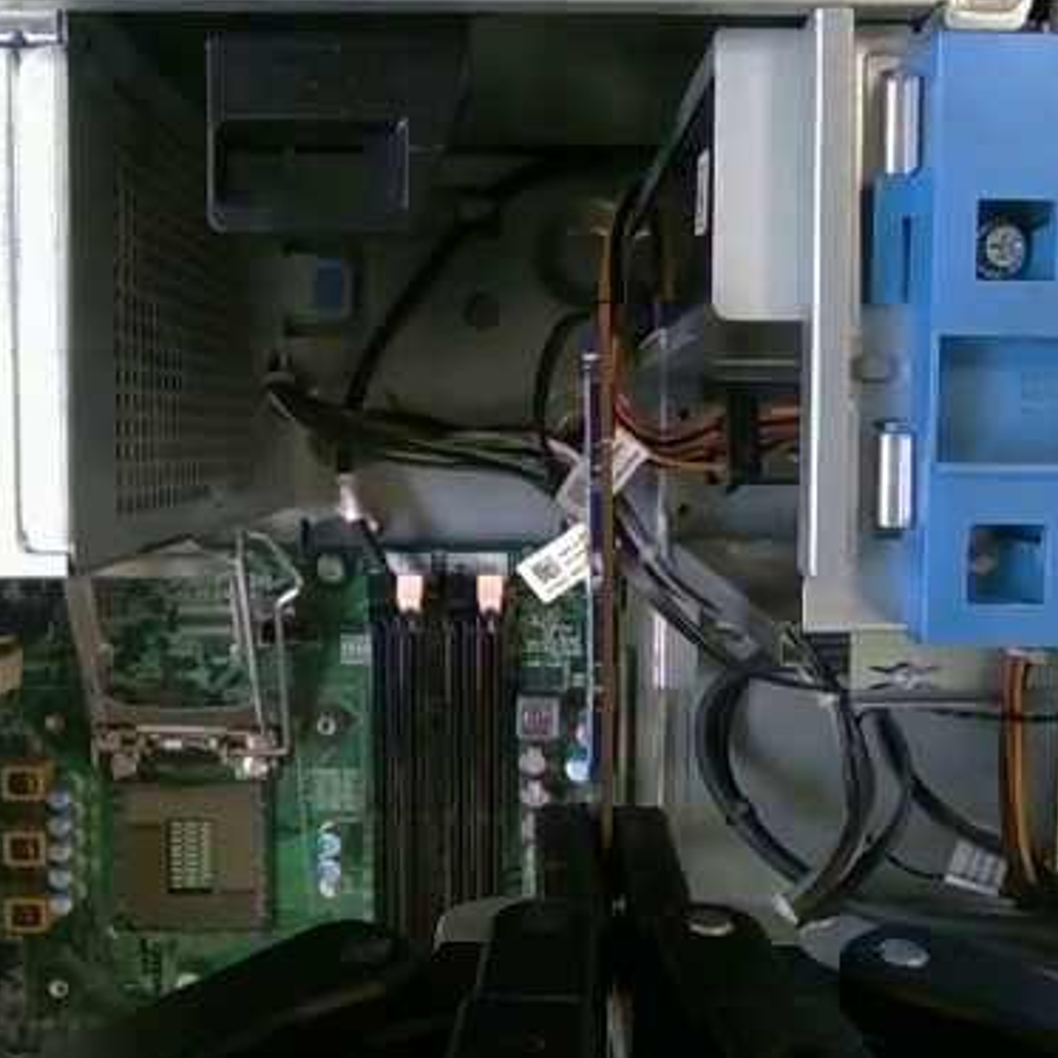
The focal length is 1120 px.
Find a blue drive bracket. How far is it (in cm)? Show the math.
Pixel: (1048, 245)
Edges: (1032, 643), (1053, 36)
Size in the image = √((1053 - 1032)² + (643 - 36)²) = 607 px
Actual size ≈ 8.0 cm
Depth = focal length × actual size / size in the image = 1120 × 8.0 / 607 = 14.8 cm
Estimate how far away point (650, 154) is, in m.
0.303
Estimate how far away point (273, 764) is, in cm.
30.4
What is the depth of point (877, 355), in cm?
15.7
